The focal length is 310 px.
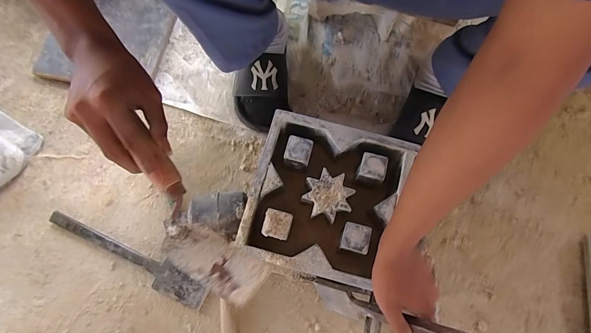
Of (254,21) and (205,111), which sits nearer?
(254,21)

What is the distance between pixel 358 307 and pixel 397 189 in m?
0.186

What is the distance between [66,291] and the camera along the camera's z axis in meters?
0.554

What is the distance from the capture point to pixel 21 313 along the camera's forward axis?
0.547 m

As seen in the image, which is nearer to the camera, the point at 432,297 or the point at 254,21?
the point at 432,297

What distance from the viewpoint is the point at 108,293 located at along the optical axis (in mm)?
555

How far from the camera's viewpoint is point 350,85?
0.659 metres

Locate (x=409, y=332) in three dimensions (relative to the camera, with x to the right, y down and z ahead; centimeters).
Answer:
(14.5, 21.2, 40.0)

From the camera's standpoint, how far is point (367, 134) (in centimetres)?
49.1

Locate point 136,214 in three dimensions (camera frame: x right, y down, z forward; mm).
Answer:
(-296, 89, 583)

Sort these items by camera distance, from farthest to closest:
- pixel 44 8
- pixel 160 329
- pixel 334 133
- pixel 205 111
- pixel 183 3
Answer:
pixel 205 111 > pixel 160 329 > pixel 334 133 > pixel 183 3 > pixel 44 8

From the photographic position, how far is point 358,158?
21.89 inches

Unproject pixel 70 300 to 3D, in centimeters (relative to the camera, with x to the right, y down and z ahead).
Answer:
(-39.6, 23.5, 55.1)

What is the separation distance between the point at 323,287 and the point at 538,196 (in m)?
0.446

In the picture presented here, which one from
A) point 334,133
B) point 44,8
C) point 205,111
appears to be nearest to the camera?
point 44,8

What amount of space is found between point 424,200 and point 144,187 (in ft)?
1.625

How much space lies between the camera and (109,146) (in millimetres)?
318

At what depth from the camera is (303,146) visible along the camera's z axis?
48.6 centimetres

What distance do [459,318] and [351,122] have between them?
15.97 inches

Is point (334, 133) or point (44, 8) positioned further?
point (334, 133)

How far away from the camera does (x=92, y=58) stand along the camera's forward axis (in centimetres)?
31.5

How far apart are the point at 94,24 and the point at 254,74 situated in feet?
0.985

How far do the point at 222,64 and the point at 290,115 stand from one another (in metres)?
0.156
